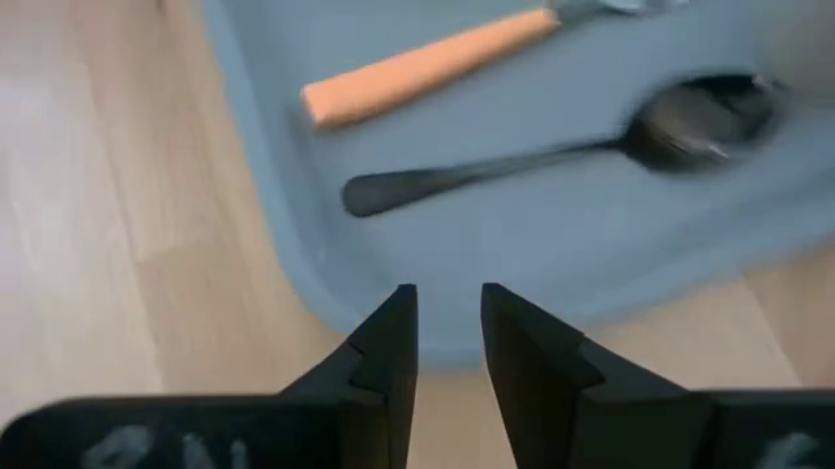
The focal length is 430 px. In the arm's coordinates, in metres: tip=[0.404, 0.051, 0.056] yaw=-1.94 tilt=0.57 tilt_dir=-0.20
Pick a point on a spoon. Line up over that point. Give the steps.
Spoon: at (573, 149)
Spot straight below the gripper: (460, 312)
Error right in the picture: about 0.049 m
Error up in the picture: about 0.068 m
Picture right, in the arm's axes = (cos(yaw), sin(yaw)) = (cos(-1.94), sin(-1.94)) = (-0.361, -0.933)
Picture up, in the arm's axes = (-sin(yaw), cos(yaw)) = (0.933, -0.361)
Move = error right * picture right + error up * picture up = 0.049 * (-0.361, -0.933) + 0.068 * (0.933, -0.361) = (0.046, -0.070) m
Target = tip + move = (0.404, 0.051) + (0.046, -0.070) = (0.450, -0.019) m
Length of the move = sqrt(0.046^2 + (-0.070)^2) = 0.084 m
Lined up before the move (within 0.02 m)? 0.084 >= 0.02, so no
